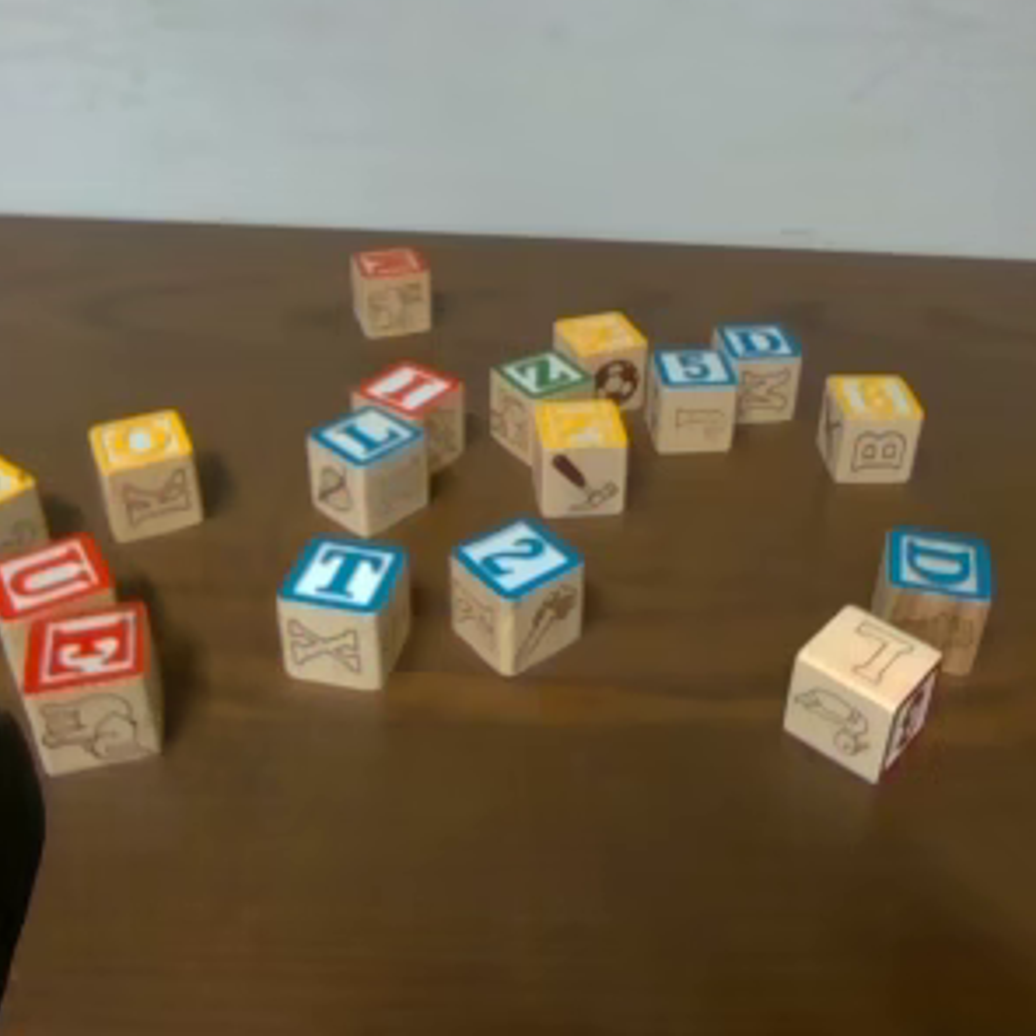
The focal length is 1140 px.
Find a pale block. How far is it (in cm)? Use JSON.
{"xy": [866, 670], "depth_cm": 30.6}
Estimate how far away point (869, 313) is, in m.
0.565
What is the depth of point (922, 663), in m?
0.308
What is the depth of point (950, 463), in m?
0.452
